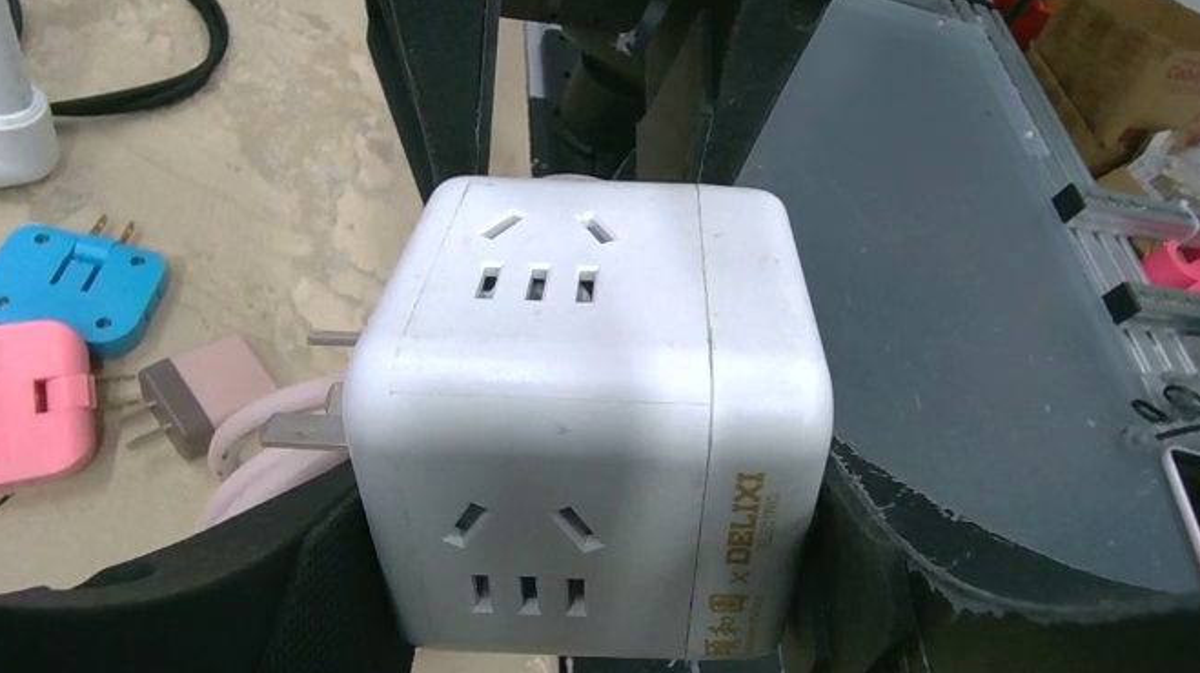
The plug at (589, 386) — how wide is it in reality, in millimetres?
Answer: It's about 55 mm across.
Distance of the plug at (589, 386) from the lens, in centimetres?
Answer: That's 8.8 cm.
